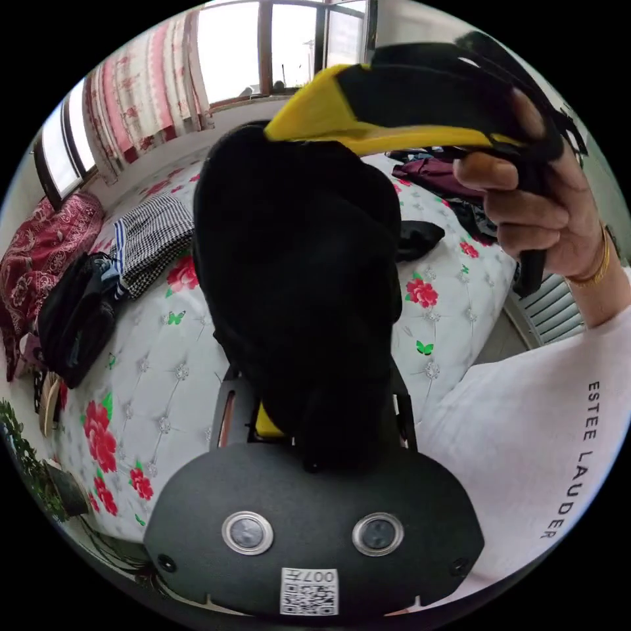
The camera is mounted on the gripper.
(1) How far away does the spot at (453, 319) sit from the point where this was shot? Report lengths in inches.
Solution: That's 13.1 inches.
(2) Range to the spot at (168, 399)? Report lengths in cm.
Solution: The depth is 25.8 centimeters.
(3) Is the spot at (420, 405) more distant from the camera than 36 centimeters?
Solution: No.
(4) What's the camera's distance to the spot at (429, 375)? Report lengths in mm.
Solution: That's 284 millimeters.
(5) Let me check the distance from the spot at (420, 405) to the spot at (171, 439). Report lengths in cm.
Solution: roughly 44.8 centimeters
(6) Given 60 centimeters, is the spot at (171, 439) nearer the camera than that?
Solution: Yes.
